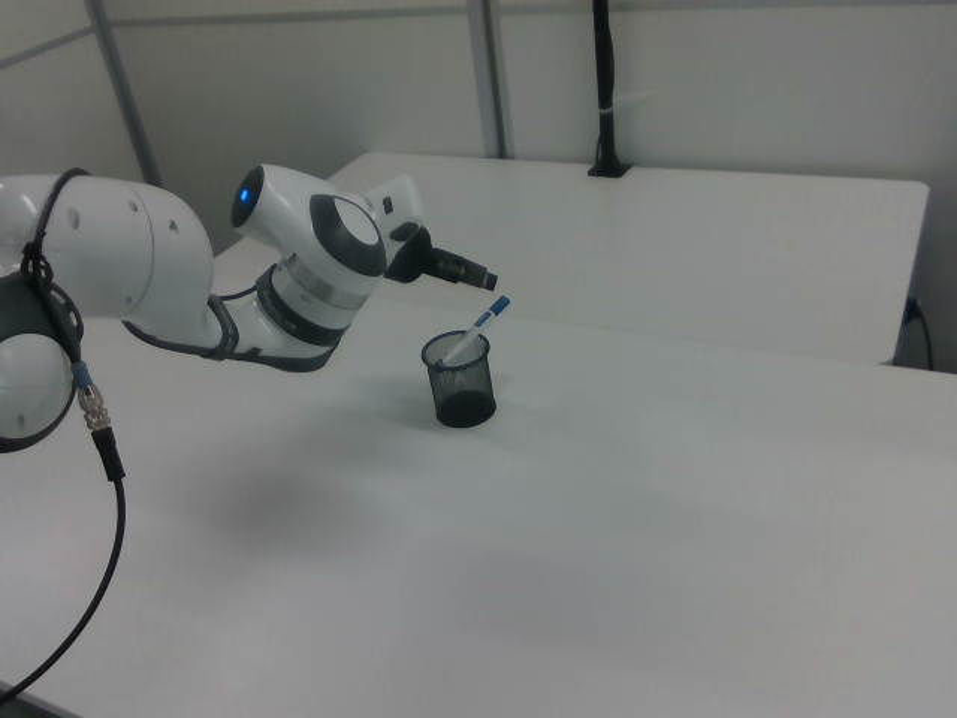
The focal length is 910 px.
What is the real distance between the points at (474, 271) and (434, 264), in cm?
5.1
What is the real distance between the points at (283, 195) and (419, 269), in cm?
20.8
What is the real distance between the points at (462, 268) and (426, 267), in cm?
4.2
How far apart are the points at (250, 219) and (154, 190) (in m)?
0.20
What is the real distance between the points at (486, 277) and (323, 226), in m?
0.30
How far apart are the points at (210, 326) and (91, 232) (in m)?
0.20
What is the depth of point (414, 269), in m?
1.06
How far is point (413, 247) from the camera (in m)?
1.05
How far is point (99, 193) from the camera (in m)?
0.67
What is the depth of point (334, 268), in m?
0.89
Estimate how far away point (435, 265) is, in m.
1.08
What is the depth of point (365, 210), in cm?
100.1
